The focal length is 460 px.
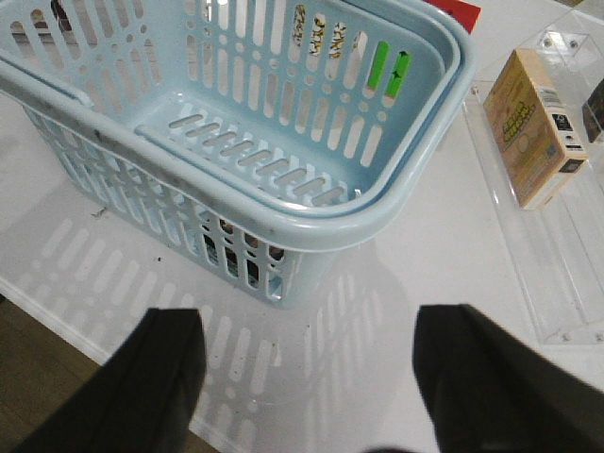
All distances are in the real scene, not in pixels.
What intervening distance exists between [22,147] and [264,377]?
327 mm

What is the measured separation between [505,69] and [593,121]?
0.113 meters

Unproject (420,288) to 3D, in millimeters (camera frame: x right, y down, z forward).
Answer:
(110, 66, 424)

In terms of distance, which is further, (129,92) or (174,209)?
(129,92)

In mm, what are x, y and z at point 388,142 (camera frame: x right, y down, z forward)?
(79, -65, 414)

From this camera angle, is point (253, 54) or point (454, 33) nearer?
point (454, 33)

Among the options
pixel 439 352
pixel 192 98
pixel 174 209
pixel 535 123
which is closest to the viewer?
pixel 439 352

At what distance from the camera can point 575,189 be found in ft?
1.686

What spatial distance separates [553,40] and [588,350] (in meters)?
0.323

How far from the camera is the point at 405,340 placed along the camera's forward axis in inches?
15.56

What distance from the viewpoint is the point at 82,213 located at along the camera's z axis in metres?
0.428

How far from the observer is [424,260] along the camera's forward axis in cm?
44.0

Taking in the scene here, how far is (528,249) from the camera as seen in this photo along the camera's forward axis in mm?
461

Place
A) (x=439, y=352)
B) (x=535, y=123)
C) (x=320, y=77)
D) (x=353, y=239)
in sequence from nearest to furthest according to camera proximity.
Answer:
1. (x=439, y=352)
2. (x=353, y=239)
3. (x=320, y=77)
4. (x=535, y=123)

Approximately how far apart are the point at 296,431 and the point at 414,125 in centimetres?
23.6

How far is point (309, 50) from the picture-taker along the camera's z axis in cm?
40.3

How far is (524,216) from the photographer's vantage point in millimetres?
483

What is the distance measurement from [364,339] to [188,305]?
0.496 ft

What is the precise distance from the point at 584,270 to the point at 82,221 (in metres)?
0.477

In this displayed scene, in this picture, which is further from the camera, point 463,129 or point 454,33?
point 463,129

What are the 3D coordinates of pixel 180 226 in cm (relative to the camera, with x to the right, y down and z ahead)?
(-9.0, 0.9, 35.2)

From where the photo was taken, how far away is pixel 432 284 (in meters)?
0.428

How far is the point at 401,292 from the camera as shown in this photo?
1.378ft
